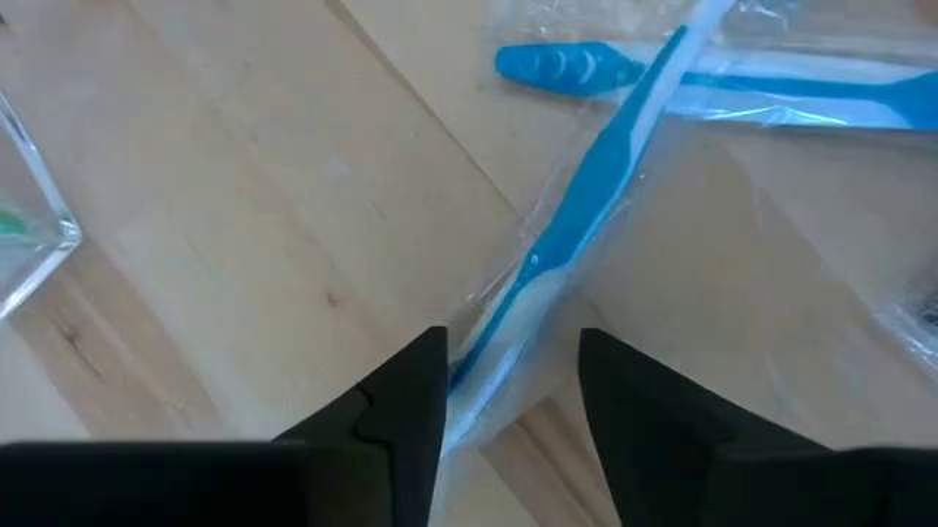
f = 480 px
Operator: Is the gap between the fingertips and the blue brush located at (586, 220) smaller than 5 centimetres? True or false?
Robot: True.
